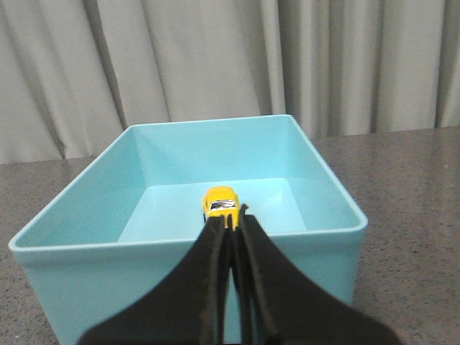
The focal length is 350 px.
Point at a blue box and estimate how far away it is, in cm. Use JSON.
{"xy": [123, 223], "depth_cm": 43.5}
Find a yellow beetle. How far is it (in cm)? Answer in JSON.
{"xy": [221, 201], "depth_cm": 40.7}
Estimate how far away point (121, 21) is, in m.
0.624
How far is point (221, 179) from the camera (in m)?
0.548
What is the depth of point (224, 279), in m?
0.102
